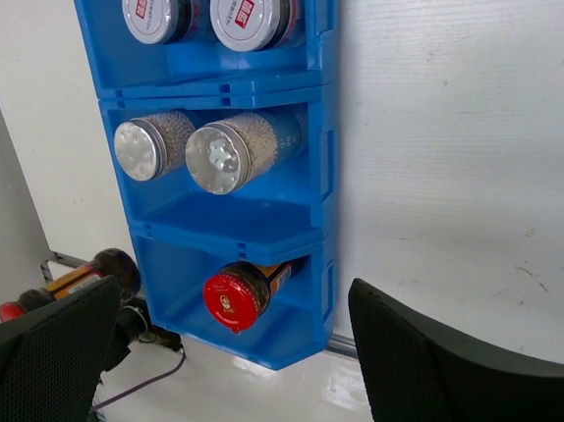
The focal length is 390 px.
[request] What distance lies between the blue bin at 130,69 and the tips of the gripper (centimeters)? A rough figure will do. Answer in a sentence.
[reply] Distance from the claw tips to the blue bin at 130,69 is estimated at 37 cm.
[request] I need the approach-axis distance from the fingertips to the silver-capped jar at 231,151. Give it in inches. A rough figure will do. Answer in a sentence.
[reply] Depth-wise, along the approach, the silver-capped jar at 231,151 lies in front of the fingers by 6 in.
